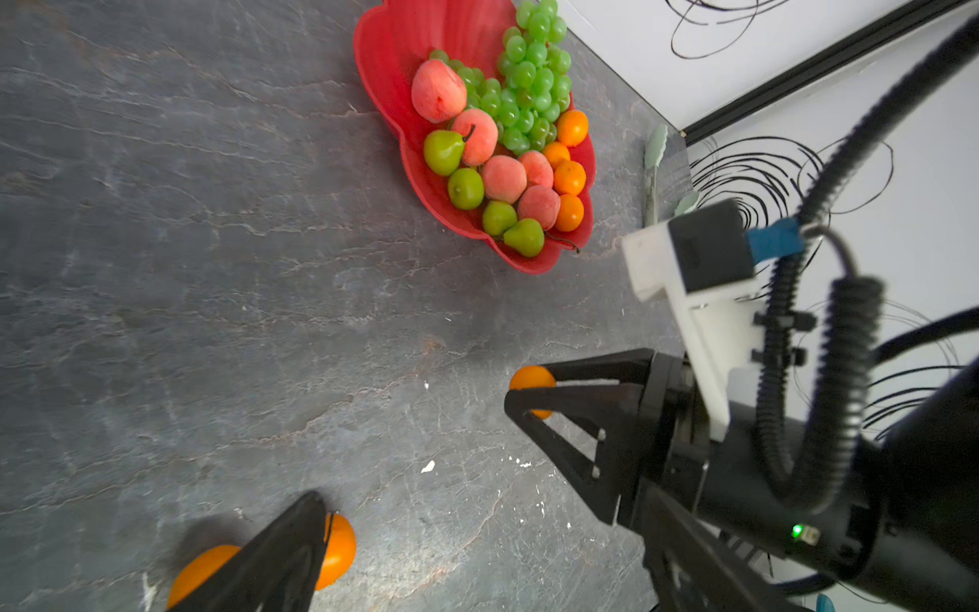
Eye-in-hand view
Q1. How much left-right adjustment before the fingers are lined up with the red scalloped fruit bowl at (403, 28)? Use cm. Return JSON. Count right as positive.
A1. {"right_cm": -6.3}

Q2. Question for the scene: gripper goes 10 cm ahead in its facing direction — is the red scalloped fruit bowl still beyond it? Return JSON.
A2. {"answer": true}

